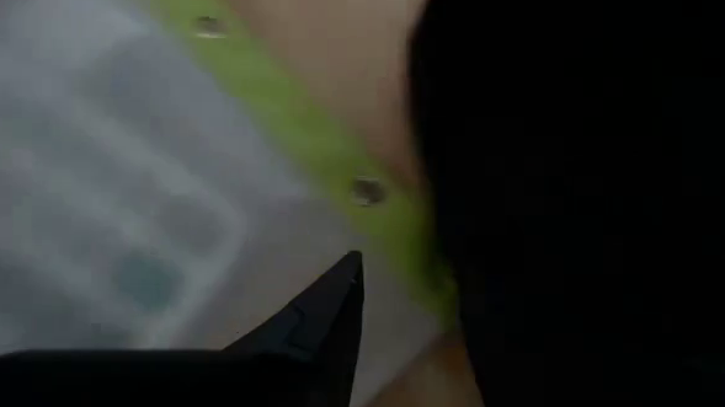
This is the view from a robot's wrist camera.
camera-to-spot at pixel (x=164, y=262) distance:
14.9 centimetres
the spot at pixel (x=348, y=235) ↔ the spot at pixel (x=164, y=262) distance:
6.9 centimetres
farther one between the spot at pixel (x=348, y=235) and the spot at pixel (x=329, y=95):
the spot at pixel (x=329, y=95)
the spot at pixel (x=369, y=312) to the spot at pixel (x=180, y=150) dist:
10.0 centimetres
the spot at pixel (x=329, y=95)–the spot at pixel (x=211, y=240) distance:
8.3 centimetres
